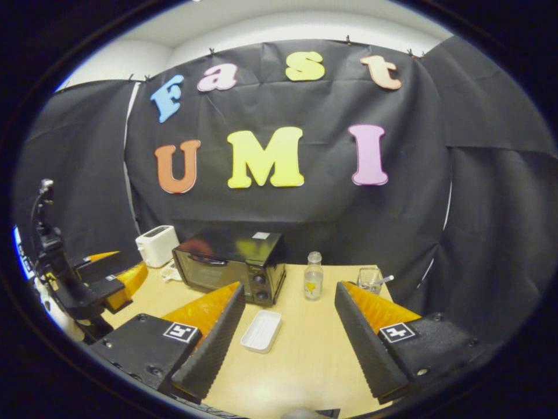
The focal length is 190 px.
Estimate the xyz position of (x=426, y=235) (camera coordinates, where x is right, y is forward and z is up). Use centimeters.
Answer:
(71.8, 69.9, -13.8)

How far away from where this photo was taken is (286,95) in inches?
27.97

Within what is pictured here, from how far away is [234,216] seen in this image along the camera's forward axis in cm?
89.1

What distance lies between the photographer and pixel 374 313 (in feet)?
0.276

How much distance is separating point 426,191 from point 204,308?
92.3cm

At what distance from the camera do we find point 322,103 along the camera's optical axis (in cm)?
69.0

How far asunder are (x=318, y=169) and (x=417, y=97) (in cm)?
68.4

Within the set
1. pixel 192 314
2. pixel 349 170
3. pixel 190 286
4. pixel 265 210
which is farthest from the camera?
pixel 265 210

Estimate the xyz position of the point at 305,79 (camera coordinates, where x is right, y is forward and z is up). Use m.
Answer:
(0.113, 0.667, 0.691)

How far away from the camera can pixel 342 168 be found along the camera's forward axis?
73.8cm

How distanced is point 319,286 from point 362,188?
48.3 cm

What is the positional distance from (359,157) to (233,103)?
0.657m

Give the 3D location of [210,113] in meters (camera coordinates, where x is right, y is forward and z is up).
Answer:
(-0.351, 0.788, 0.554)

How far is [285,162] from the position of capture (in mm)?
792

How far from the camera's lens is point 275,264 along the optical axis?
1.862 ft

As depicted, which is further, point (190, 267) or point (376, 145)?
point (376, 145)

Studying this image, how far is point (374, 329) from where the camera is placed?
2.71 inches

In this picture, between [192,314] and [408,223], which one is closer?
[192,314]

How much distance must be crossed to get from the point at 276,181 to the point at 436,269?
95.2cm

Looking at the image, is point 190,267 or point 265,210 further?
point 265,210

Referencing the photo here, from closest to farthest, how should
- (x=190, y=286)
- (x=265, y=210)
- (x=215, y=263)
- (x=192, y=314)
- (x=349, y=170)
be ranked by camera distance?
(x=192, y=314)
(x=215, y=263)
(x=190, y=286)
(x=349, y=170)
(x=265, y=210)

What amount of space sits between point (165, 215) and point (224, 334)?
1109 mm

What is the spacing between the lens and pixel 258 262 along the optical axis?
47.4 cm
